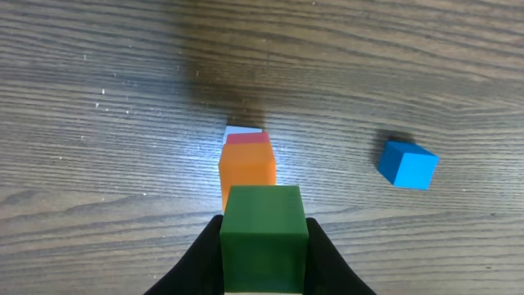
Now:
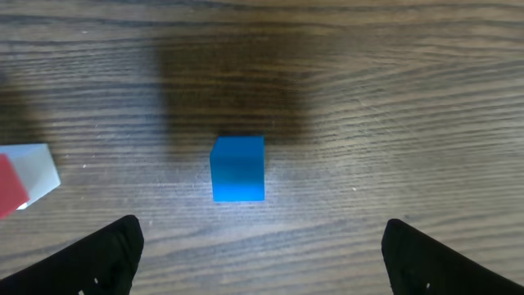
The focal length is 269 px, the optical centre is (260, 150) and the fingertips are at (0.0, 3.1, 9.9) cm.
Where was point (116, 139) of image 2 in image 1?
[314, 132]
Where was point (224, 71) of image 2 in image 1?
[408, 96]
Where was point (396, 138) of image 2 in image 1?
[504, 158]
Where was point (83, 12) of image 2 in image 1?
[329, 41]
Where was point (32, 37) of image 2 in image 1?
[286, 51]
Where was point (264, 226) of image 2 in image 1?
[393, 210]
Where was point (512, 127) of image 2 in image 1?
out of view
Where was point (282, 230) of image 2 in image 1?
[405, 215]
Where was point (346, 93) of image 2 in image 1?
[481, 122]
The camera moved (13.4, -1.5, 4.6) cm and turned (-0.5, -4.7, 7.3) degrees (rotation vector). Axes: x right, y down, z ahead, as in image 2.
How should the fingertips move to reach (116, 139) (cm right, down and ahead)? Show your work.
In image 1: (314, 132)
Lens distortion: small
Without the rotation = (314, 132) rotated by (0.5, 4.7, -7.3) degrees = (334, 121)
Shift in x = 334 - 116 = 218 px
Pixels from centre = 334 - 260 = 74 px
Depth = (focal length * move right - pixels from centre * move ahead) / shift = (269 * 13.4 - 74 * 4.6) / 218 = (3604.6 - 340.4) / 218 = 3264.2 / 218 = 15.0 cm
Right of the camera = (x - centre x) * depth / focal length = (116 - 260) * 15.0 / 269 = -8.0 cm
Down from the camera = (y - centre y) * depth / focal length = (139 - 150) * 15.0 / 269 = -0.6 cm
From the fingertips = (right, down, depth) - fingertips = (-8.0, -0.6, 15.0) - (0.0, 3.1, 9.9) = (-8.0, -3.7, 5.1) cm
Between the fingers? no
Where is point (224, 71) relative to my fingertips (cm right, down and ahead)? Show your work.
In image 1: (408, 96)
Lens distortion: small
Without the rotation = (408, 96) rotated by (0.5, 4.7, -7.3) degrees = (430, 70)
Shift in x = 430 - 224 = 206 px
Pixels from centre = 430 - 260 = 170 px
Depth = (focal length * move right - pixels from centre * move ahead) / shift = (269 * 13.4 - 170 * 4.6) / 206 = (3604.6 - 782) / 206 = 2822.6 / 206 = 13.7 cm
Right of the camera = (x - centre x) * depth / focal length = (224 - 260) * 13.7 / 269 = -1.8 cm
Down from the camera = (y - centre y) * depth / focal length = (71 - 150) * 13.7 / 269 = -4.0 cm
From the fingertips = (right, down, depth) - fingertips = (-1.8, -4.0, 13.7) - (0.0, 3.1, 9.9) = (-1.8, -7.1, 3.8) cm
Between the fingers? no
